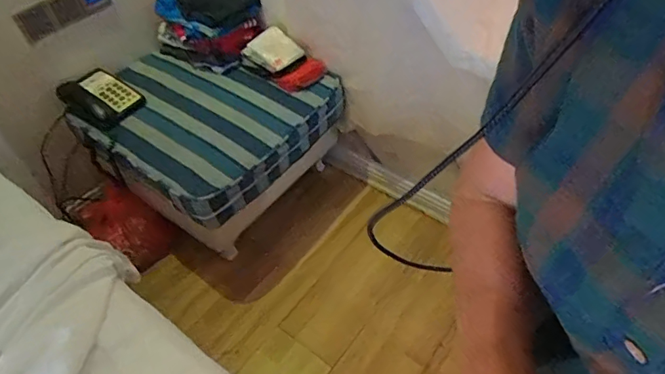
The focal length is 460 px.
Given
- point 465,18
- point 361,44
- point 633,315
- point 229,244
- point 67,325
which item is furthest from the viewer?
point 229,244

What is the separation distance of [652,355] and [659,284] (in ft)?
0.140

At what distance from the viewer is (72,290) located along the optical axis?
850mm

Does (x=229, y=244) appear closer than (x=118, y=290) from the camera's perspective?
No

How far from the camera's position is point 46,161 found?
4.759 feet

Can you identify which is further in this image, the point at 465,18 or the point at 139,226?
the point at 139,226

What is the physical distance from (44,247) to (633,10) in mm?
1018

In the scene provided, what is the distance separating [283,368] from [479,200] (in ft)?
3.615

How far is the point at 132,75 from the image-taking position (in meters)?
1.536

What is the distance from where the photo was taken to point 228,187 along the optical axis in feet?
4.037

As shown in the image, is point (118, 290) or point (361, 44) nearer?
point (118, 290)

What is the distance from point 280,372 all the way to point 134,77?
104.0cm

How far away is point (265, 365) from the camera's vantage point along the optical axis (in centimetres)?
132.5

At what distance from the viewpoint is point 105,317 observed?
32.69 inches

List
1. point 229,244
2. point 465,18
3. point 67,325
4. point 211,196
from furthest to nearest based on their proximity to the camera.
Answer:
point 229,244, point 211,196, point 465,18, point 67,325

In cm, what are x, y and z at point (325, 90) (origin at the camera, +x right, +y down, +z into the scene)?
(-2.1, -29.6, 142.8)

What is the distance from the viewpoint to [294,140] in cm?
136.8

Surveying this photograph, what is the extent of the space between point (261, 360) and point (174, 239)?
54.2 centimetres

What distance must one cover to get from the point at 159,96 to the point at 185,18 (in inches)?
10.28

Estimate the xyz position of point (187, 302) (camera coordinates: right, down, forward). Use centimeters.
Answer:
(-45.2, 36.2, 144.8)

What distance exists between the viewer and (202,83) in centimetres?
153.6

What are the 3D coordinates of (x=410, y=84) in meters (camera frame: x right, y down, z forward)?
(0.226, -0.294, 1.334)

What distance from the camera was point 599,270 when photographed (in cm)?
25.2
